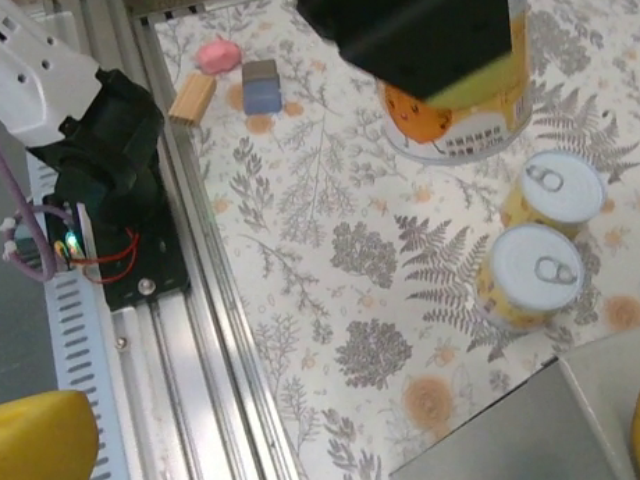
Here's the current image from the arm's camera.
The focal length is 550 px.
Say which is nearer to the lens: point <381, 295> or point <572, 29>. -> point <381, 295>
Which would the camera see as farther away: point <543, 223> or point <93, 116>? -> point <543, 223>
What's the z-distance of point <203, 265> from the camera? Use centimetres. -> 49.6
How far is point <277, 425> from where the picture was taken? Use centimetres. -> 43.3
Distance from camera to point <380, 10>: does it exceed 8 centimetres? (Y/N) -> Y
